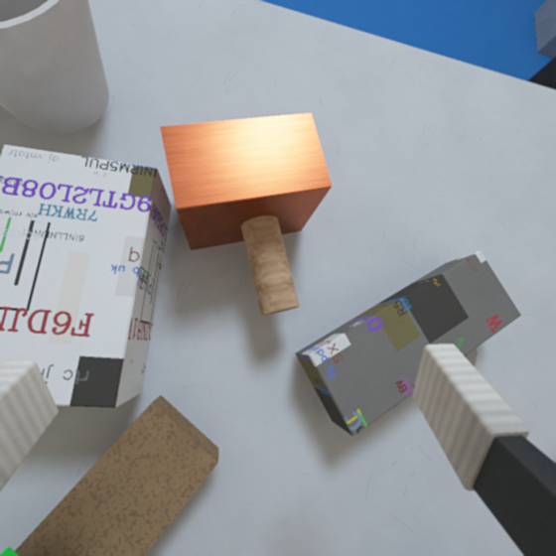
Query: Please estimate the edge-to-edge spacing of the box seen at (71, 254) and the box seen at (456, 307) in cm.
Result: 9
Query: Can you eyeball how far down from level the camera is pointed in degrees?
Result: 74
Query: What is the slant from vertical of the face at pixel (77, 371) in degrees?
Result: 90
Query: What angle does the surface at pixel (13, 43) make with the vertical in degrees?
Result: 9
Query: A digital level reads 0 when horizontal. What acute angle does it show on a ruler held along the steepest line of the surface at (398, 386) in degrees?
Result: 0
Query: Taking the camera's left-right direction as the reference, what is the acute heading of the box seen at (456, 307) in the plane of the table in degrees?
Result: 29
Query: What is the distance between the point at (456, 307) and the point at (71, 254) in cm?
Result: 21
